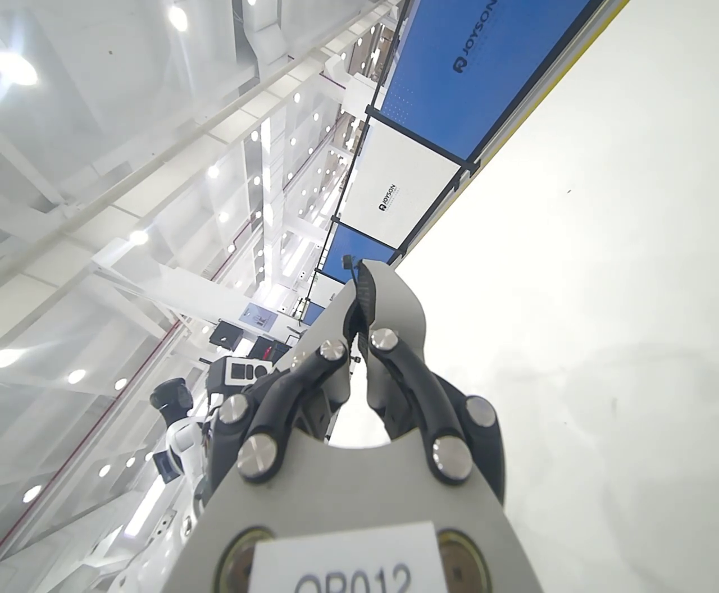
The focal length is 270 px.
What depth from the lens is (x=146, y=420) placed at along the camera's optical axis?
5.41 meters

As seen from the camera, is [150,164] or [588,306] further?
[150,164]

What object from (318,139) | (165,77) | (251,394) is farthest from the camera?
(318,139)

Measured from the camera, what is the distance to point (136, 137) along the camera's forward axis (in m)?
3.99

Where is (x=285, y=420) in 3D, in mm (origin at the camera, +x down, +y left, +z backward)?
(37, 21, -69)

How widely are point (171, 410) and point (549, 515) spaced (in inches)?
76.50

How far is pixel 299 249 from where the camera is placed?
7.09 meters

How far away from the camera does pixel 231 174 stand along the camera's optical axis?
212.34 inches

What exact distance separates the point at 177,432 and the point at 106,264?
401.3 centimetres

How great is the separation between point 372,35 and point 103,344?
389.62 inches

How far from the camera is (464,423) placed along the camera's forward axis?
0.227 ft

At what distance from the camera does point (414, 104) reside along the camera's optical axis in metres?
2.00

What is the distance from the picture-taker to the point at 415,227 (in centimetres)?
292.2

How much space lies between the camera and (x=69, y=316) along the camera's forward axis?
3.89 m

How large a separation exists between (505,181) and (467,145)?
217.7cm

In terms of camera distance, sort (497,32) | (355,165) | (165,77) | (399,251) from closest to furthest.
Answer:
(497,32)
(355,165)
(399,251)
(165,77)

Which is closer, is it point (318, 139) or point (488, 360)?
point (488, 360)

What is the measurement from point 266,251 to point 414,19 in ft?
20.23

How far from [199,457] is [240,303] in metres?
3.96

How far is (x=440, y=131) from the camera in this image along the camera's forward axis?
209.8 centimetres

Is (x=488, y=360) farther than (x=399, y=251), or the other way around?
(x=399, y=251)

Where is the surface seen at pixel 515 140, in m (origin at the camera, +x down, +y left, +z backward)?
(-0.210, -0.222, -0.368)

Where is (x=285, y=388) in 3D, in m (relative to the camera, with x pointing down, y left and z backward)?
(0.031, 0.023, -0.075)
